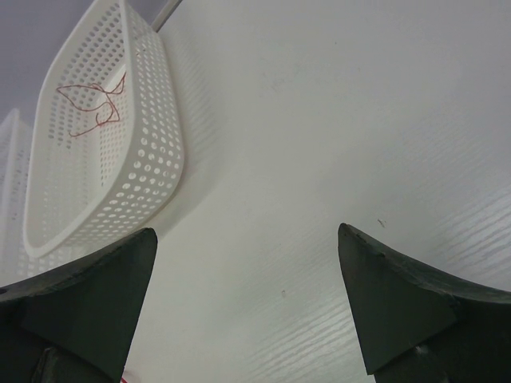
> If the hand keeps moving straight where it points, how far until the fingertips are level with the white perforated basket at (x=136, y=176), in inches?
The white perforated basket at (x=136, y=176) is 4.8 in ahead.
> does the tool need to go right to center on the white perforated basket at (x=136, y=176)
no
